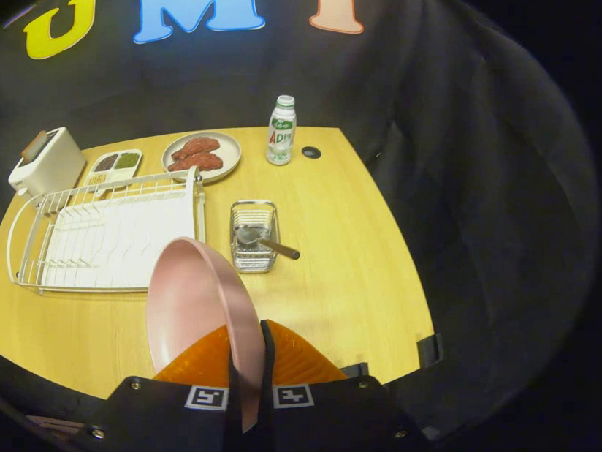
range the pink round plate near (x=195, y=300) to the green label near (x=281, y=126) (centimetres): 41.7
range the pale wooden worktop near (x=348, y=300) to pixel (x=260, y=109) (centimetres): 61.7
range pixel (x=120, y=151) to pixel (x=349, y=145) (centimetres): 66.1
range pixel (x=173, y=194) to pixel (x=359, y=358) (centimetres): 50.7
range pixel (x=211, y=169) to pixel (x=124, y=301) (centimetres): 37.6
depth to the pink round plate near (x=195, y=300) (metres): 0.194
